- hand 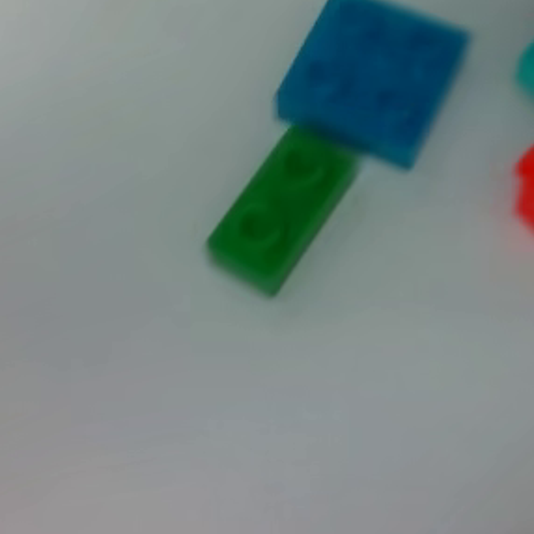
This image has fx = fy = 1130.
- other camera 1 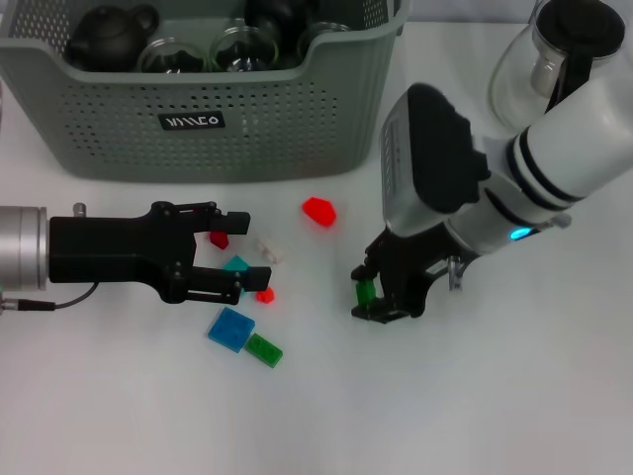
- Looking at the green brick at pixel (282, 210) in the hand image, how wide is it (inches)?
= 0.7
